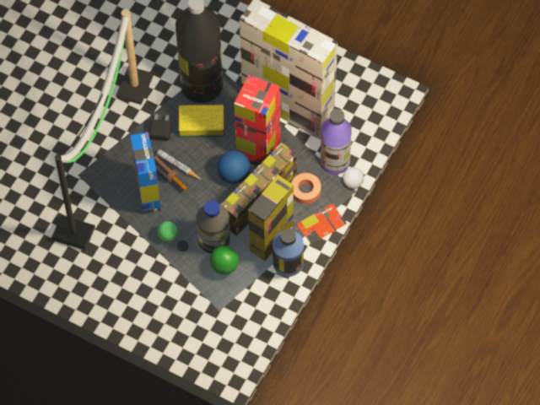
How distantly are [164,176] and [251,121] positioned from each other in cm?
24.3

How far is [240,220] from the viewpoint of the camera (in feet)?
13.557

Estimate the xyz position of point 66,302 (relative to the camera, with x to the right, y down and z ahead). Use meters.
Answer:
(-0.399, 0.196, 4.108)

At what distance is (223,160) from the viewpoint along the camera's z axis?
418.1 cm

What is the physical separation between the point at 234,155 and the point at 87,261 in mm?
359

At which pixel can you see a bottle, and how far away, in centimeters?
[288,253], 404.9 centimeters

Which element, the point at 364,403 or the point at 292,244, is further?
the point at 364,403

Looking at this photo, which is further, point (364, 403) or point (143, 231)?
point (364, 403)

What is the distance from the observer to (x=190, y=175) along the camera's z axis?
423.4 centimetres

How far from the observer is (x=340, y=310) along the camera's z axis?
4.780 metres

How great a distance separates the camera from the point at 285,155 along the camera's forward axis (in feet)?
13.626

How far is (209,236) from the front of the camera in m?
4.086

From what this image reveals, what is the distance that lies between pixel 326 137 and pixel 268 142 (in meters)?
0.119

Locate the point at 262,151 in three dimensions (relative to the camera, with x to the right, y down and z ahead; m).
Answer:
(-0.014, -0.101, 4.176)

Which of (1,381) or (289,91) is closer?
(289,91)

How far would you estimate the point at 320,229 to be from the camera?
4176 millimetres

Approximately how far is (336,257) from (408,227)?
186mm

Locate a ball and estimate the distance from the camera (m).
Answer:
(167,231), 4.135 m

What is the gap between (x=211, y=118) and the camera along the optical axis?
13.974ft
